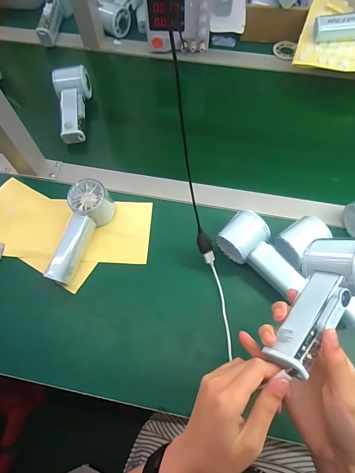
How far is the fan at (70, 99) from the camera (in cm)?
56.0
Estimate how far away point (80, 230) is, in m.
0.421
